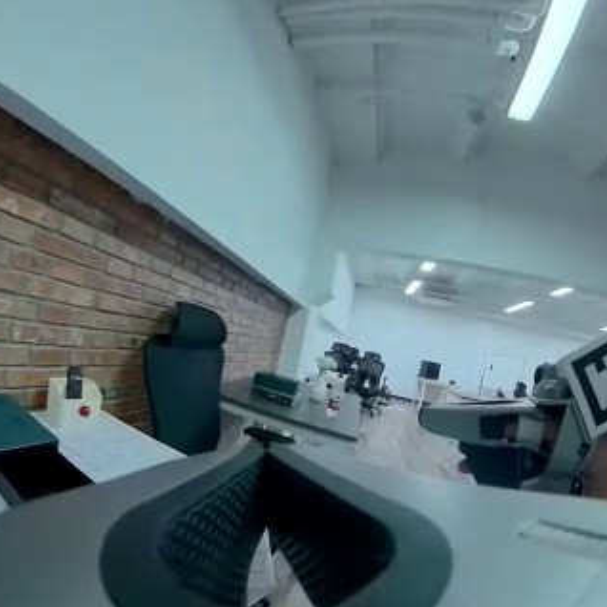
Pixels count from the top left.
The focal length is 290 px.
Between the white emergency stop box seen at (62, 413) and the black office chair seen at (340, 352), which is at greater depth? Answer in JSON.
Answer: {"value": "black office chair"}
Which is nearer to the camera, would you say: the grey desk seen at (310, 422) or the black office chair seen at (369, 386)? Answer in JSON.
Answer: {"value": "grey desk"}
